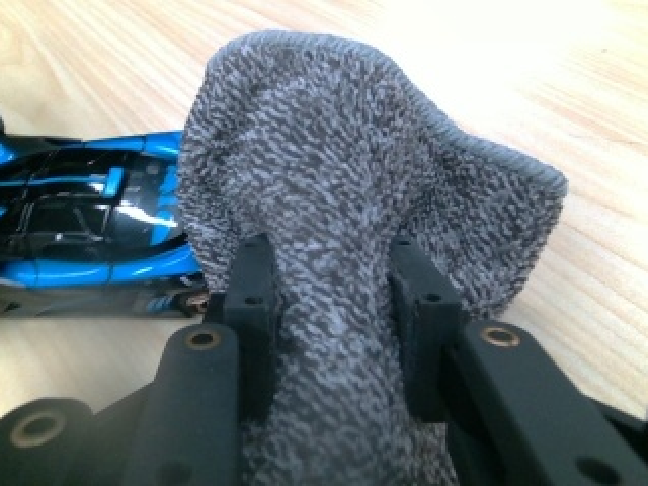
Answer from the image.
distance from camera to pixel <495, 310> in inches? Digits only.
Answer: 4.1
What's the 3D distance pixel <511, 179> to pixel <237, 266> in inches? Digits only.
Answer: 2.4
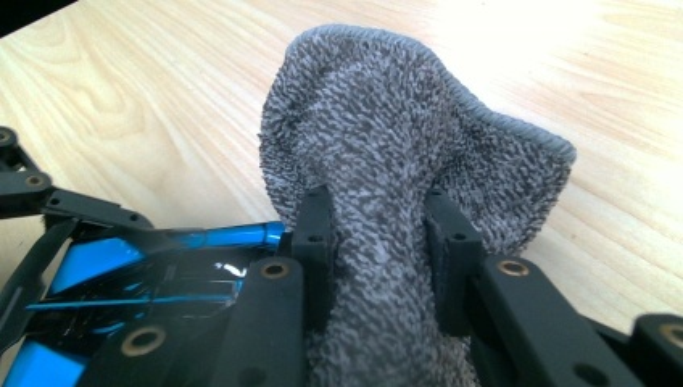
distance from camera to pixel <398, 83> in inches? Digits only.
Answer: 3.8
What's the 3D distance pixel <384, 262> to pixel <398, 83> in inches? Digits only.
Answer: 2.0
